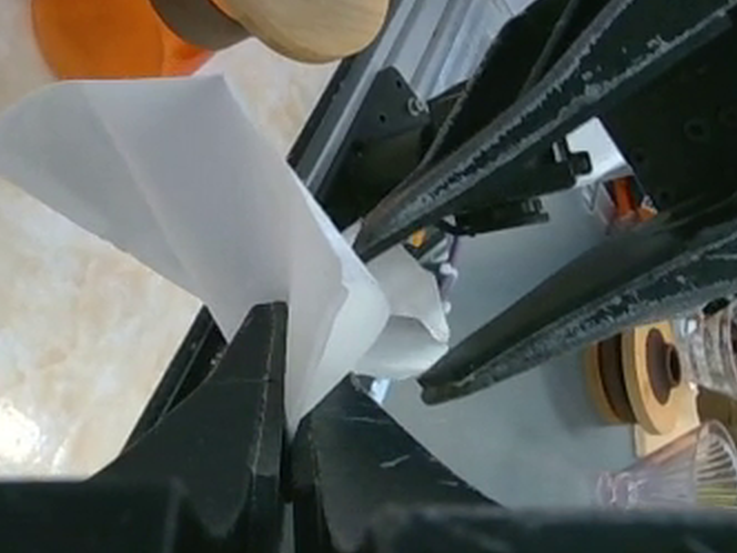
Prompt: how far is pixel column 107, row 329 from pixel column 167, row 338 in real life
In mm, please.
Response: 38 millimetres.

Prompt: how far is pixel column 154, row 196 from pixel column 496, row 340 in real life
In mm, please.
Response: 61 millimetres.

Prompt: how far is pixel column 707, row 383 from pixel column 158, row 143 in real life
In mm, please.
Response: 836 millimetres.

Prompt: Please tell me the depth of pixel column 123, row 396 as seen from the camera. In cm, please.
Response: 41.6 centimetres.

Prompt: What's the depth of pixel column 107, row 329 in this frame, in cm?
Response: 41.5 centimetres.

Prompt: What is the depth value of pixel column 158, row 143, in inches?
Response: 5.5 inches.

